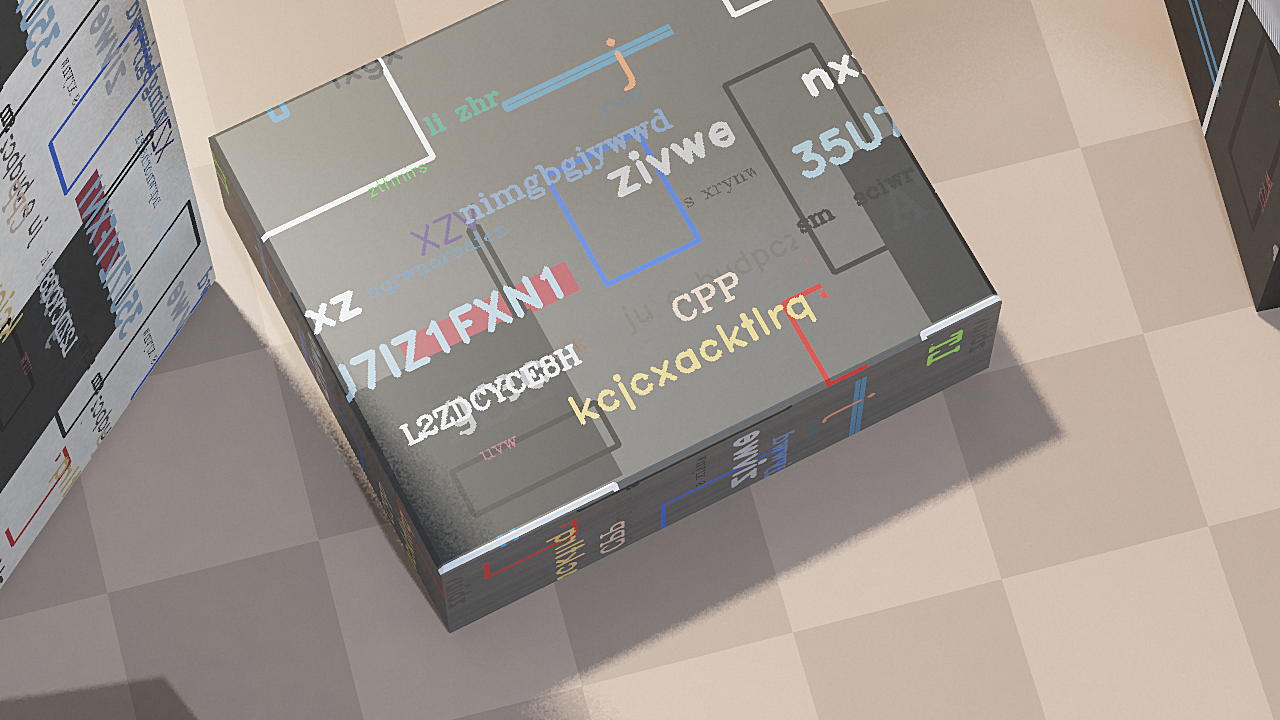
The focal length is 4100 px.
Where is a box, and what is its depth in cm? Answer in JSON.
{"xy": [599, 271], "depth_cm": 55.4}
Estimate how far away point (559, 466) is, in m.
0.544
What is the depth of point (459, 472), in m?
0.543
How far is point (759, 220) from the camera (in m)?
0.557
